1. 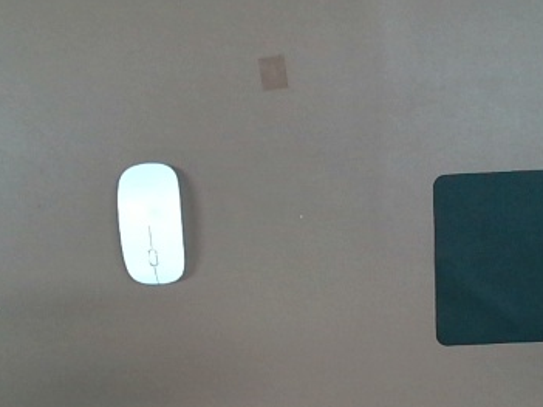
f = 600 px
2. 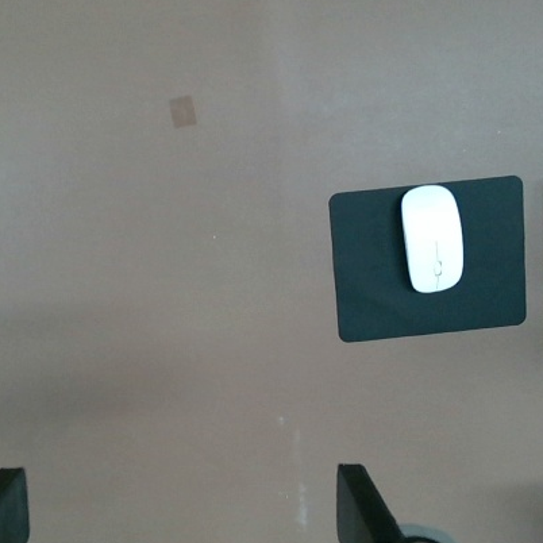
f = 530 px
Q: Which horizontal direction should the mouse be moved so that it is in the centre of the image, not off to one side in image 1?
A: right
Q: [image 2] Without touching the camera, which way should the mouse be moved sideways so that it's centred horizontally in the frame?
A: left
